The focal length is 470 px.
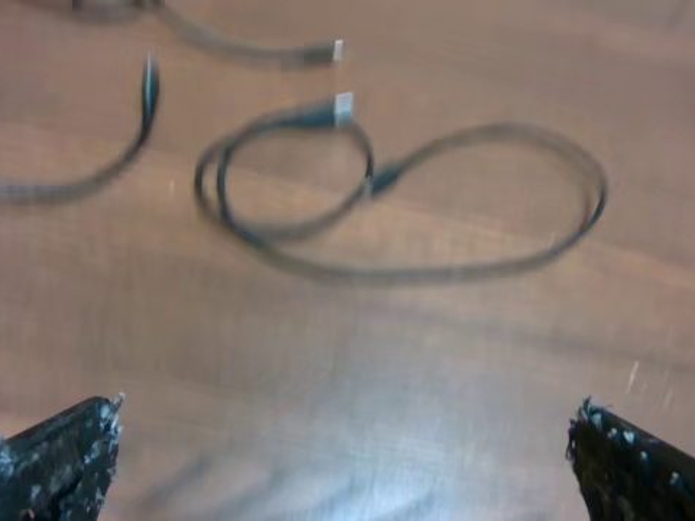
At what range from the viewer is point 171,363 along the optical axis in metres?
0.212

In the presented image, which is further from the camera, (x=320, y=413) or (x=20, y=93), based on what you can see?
(x=20, y=93)

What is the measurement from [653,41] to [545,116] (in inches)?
9.43

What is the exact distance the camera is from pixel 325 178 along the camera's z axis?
296mm

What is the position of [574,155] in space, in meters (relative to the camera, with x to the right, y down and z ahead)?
(0.171, -0.079, 0.352)

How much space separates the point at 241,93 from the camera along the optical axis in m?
0.337

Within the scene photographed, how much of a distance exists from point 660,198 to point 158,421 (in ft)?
1.165

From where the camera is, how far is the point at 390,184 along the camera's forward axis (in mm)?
302

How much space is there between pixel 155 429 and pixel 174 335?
0.142ft

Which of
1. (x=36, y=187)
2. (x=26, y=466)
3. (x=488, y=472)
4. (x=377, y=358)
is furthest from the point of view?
(x=36, y=187)

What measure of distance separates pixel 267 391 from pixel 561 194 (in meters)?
0.238

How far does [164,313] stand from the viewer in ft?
0.740

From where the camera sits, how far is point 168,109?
31.4 cm

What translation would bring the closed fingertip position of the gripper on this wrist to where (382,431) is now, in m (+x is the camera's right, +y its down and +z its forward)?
(0.016, 0.042, 0.113)

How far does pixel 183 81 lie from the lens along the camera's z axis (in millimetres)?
335

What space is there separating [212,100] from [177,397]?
21.1cm

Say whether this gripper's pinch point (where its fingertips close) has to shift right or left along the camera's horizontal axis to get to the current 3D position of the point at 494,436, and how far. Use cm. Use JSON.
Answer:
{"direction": "right", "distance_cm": 6.7}

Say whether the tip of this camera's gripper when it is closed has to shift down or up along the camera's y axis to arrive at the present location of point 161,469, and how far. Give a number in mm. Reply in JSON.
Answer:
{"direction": "down", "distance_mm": 49}

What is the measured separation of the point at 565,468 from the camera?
210 millimetres

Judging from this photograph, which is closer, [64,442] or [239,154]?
[64,442]

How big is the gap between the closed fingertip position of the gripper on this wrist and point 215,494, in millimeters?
118

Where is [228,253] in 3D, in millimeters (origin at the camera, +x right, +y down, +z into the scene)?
(-64, -3, 252)

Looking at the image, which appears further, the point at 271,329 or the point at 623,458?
the point at 271,329

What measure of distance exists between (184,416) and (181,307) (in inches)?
2.11

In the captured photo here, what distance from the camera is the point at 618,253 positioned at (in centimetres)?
29.6

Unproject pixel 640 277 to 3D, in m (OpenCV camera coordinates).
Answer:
(0.181, 0.010, 0.287)

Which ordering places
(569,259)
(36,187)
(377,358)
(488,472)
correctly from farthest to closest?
(569,259), (36,187), (377,358), (488,472)
